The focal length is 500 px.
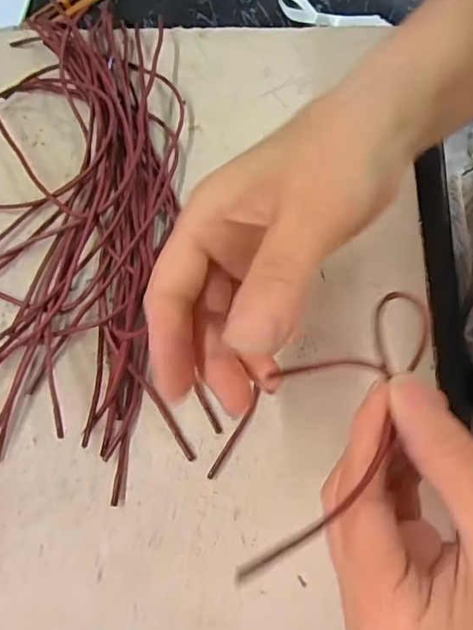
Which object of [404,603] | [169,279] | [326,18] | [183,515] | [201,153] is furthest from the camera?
[326,18]

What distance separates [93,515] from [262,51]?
30.3cm

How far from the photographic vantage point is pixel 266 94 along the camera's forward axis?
32.3 cm

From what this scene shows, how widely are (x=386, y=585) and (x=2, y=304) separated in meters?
0.244

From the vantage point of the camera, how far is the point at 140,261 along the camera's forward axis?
0.926ft

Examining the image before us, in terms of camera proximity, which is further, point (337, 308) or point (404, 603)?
point (337, 308)

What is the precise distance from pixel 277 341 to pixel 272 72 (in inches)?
9.74

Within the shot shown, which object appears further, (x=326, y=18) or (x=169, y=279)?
(x=326, y=18)

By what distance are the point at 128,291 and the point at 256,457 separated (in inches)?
4.41

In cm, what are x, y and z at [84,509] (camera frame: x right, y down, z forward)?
(-7.4, 9.4, 26.2)

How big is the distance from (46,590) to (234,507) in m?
0.094

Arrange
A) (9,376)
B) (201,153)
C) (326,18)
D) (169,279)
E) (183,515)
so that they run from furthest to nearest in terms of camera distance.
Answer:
(326,18), (201,153), (9,376), (183,515), (169,279)

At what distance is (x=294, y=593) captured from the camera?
242mm

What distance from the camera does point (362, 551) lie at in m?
0.154

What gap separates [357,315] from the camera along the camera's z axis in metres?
0.273

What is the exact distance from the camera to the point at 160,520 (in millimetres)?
257

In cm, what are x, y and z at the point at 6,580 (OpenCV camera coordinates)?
(-10.7, 12.4, 25.7)

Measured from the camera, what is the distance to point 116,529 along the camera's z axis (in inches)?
10.17

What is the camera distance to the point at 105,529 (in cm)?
25.9

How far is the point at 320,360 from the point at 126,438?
4.24 inches

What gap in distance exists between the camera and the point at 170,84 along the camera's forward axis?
320 mm

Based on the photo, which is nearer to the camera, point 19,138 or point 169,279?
point 169,279

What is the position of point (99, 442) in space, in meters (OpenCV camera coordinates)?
(-0.069, 0.064, 0.269)
